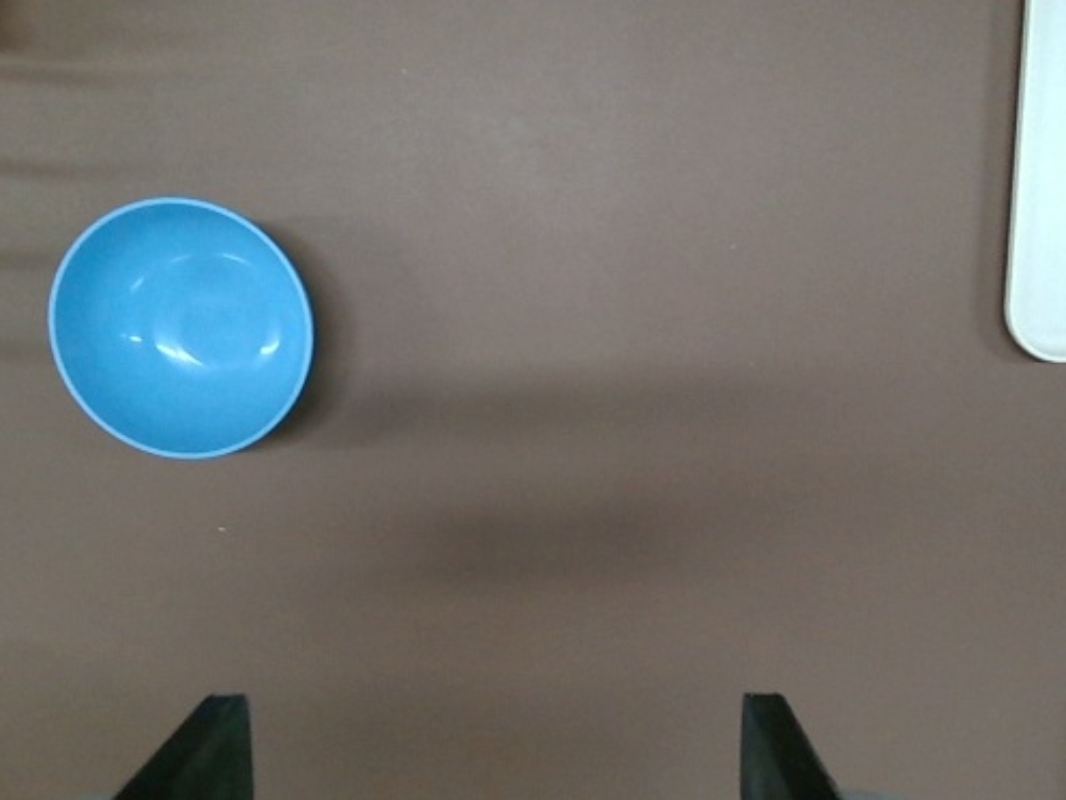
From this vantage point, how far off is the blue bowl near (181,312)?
46.4cm.
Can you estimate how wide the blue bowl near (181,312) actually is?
13.3cm.
